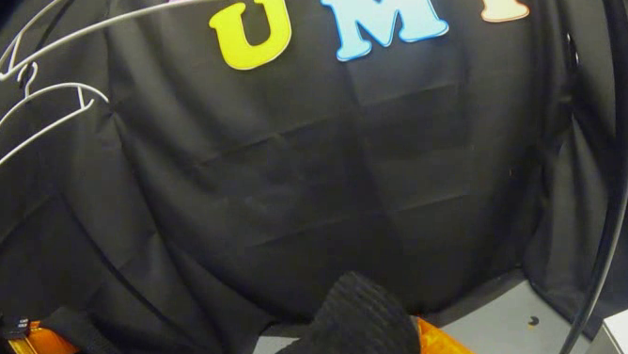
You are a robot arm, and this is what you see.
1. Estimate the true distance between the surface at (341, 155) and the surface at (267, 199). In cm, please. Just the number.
37.1
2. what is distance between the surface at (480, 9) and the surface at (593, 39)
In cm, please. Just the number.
38.9
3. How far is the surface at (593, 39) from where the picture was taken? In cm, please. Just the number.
51.2
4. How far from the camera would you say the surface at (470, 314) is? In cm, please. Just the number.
99.3
